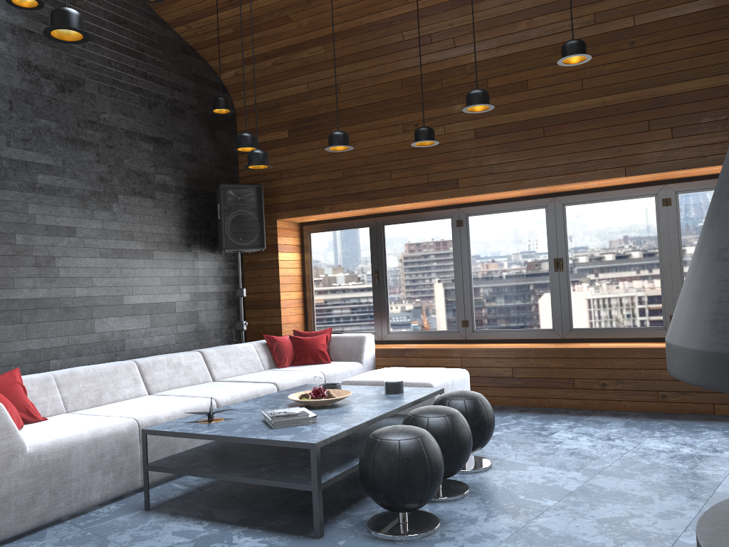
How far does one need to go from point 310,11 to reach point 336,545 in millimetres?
4900

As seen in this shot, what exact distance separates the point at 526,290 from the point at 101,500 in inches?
165

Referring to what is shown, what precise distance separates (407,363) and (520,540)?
3529 mm

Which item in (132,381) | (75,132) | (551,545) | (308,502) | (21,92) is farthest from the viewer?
(75,132)

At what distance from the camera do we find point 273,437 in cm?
304

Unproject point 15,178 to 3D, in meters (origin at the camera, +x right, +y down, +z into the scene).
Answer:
(-2.70, -0.73, 4.88)

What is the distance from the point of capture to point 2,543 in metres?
3.01

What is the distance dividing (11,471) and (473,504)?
2.26 meters

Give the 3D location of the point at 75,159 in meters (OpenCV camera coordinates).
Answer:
(-2.46, -0.96, 5.36)

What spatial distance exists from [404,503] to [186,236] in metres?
4.38

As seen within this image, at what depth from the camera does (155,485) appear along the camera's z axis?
3.84 m

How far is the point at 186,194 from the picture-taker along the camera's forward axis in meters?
6.50

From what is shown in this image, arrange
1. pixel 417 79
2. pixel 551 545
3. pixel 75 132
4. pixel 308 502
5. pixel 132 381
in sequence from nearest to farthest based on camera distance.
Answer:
pixel 551 545, pixel 308 502, pixel 132 381, pixel 75 132, pixel 417 79

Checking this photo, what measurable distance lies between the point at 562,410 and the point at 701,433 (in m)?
1.22

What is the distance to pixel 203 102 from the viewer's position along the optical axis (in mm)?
6814

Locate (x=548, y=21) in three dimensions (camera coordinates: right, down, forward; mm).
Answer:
(1611, -2192, 5527)

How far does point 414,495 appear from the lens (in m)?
2.80

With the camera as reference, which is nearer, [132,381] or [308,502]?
[308,502]

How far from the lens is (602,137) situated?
5372 mm

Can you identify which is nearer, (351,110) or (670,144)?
(670,144)

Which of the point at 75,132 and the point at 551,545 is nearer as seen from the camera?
the point at 551,545

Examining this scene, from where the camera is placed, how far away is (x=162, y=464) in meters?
3.39

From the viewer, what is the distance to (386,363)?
250 inches
